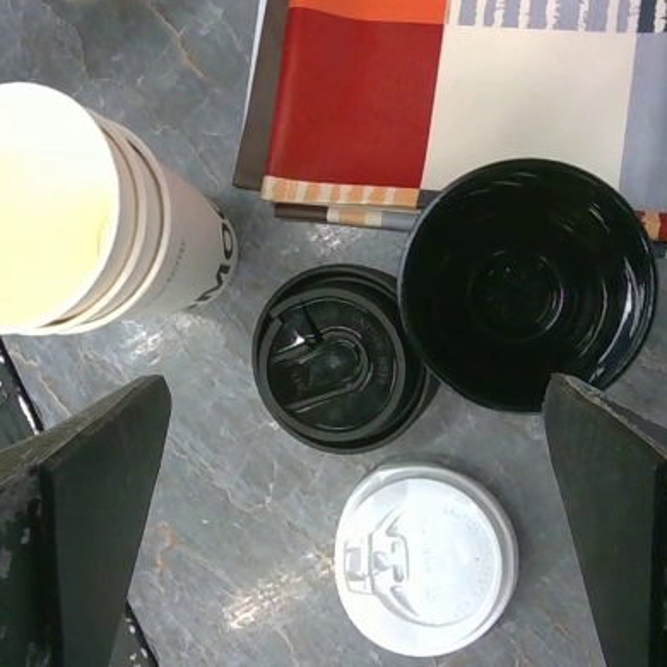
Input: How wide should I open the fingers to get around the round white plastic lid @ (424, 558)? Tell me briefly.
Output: The round white plastic lid @ (424, 558): about 8.8 centimetres.
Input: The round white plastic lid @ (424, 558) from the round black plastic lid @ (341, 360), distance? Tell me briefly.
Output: I get 10.6 centimetres.
